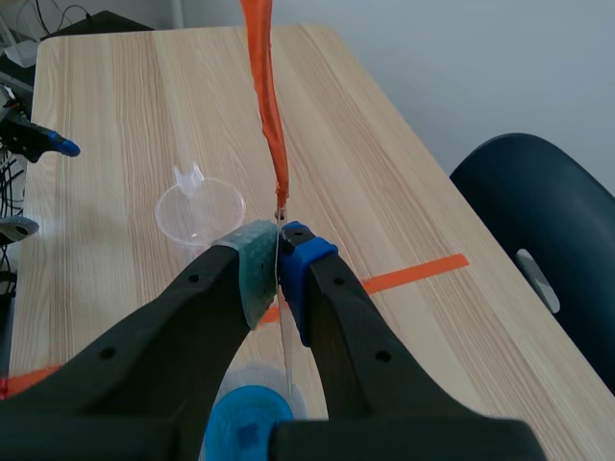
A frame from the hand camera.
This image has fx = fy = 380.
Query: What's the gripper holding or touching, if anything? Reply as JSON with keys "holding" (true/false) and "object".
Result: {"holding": true, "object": "thin item with a long orange upper part"}
Query: How far does pixel 382,75 lie from the point of view of this shot?
Result: 111.7 centimeters
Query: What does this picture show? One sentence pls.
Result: A two-fingered gripper works over a light wood table, with a dark chair beside it.
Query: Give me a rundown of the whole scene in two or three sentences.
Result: A wrist or gripper camera looks down at a light wood table with a clear plastic cup, a round blue item and a strip of orange tape on it. Two dark fingers with teal and blue tips are closed around a thin piece below an orange length. A dark chair is on the right, and some dark equipment and cables are on the left.
